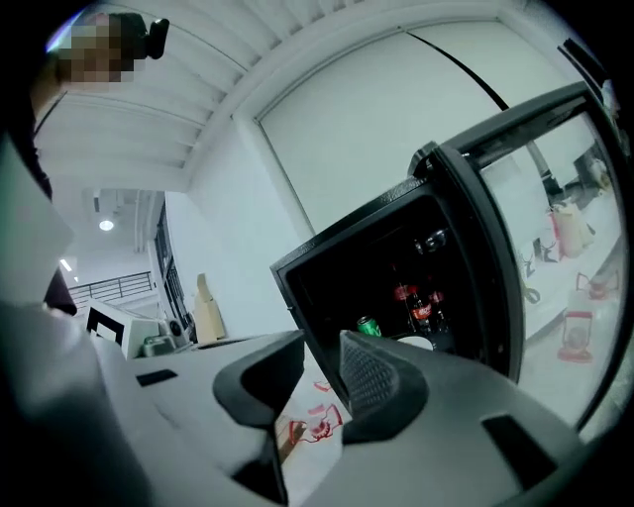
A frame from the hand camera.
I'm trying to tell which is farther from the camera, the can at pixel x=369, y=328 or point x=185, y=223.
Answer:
Point x=185, y=223
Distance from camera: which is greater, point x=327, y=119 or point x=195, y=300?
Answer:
Point x=195, y=300
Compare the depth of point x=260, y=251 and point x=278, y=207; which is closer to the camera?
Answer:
Point x=278, y=207
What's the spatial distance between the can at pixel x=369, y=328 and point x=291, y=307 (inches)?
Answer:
Around 10.0 inches
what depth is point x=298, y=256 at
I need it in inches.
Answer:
Around 11.8 inches
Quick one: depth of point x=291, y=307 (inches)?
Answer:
Around 12.9 inches
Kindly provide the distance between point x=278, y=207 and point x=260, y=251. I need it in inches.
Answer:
Around 14.0 inches
